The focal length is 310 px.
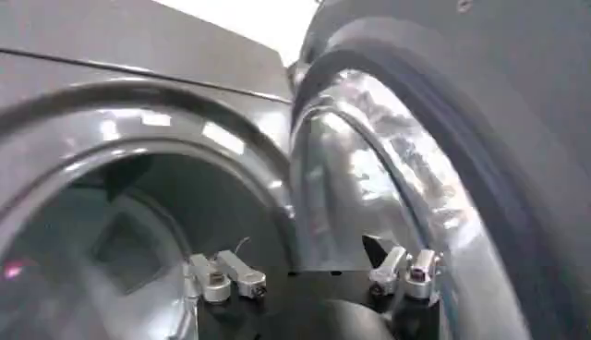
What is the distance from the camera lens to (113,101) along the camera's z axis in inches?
15.41

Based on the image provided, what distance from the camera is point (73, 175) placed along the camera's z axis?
13.83 inches

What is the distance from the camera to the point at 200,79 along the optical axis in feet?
1.59

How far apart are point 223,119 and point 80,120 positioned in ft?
0.65

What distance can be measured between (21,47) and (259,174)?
13.41 inches

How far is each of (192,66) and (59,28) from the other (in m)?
0.17

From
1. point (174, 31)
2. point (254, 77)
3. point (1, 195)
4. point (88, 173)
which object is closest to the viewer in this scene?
point (1, 195)

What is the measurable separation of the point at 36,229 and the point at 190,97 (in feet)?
0.82

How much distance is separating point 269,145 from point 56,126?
0.31 metres

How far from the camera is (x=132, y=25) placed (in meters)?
0.43

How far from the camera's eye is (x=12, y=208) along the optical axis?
306mm

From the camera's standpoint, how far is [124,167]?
39.9 cm

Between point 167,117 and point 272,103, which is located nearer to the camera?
point 167,117

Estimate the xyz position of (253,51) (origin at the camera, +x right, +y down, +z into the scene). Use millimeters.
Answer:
(-84, -235, 605)

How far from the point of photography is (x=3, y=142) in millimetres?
304

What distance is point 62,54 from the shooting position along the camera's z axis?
35.4 centimetres

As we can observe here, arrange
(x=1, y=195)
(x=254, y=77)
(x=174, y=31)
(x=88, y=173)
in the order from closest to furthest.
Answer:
(x=1, y=195) < (x=88, y=173) < (x=174, y=31) < (x=254, y=77)

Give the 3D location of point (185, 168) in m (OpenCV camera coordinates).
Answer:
(-0.166, -0.002, 0.457)

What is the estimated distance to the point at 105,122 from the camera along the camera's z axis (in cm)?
38.4

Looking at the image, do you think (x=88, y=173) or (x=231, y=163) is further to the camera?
(x=231, y=163)

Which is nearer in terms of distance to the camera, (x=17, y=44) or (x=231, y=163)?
(x=17, y=44)

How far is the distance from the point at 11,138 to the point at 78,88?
8.6 cm

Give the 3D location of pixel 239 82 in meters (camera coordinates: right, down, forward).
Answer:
(-0.101, -0.156, 0.548)
